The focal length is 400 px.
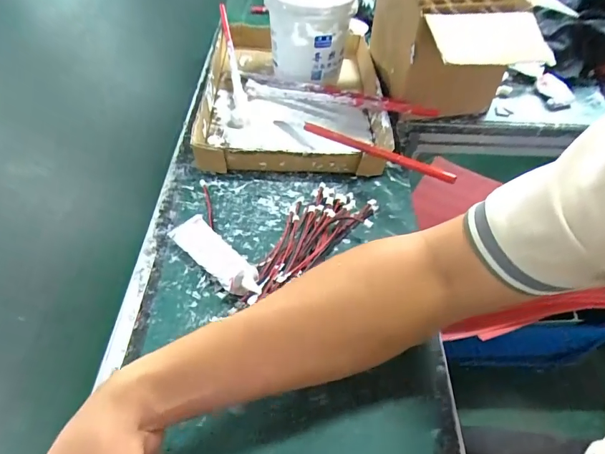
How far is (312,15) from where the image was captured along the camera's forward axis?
503mm

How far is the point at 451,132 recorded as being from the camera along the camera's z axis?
22.38 inches

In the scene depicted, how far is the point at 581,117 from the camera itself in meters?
0.564

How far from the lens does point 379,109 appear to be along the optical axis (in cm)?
52.6

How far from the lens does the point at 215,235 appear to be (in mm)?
414

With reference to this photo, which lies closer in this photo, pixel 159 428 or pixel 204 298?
pixel 159 428

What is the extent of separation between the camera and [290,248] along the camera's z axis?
0.411 m

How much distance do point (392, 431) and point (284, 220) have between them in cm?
22.7

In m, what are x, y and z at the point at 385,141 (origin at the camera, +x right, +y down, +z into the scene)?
(0.102, -0.106, 0.496)

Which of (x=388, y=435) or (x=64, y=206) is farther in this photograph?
(x=64, y=206)

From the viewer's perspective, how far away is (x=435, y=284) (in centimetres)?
29.7

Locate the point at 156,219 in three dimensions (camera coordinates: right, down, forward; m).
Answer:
(-0.156, -0.008, 0.438)

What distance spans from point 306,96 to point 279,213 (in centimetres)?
20.4

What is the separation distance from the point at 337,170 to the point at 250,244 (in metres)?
0.143

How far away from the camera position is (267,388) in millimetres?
278

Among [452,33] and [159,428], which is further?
[452,33]

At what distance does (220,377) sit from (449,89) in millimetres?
555

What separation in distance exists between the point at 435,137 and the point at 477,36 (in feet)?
0.557

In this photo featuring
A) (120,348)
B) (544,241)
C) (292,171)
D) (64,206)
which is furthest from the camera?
(64,206)

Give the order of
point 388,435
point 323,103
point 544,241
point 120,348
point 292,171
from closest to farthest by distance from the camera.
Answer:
point 544,241
point 388,435
point 120,348
point 292,171
point 323,103

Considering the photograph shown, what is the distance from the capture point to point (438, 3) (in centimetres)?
47.0

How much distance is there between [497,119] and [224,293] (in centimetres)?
45.1

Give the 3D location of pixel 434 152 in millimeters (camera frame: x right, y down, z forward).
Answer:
(199, -113, 604)
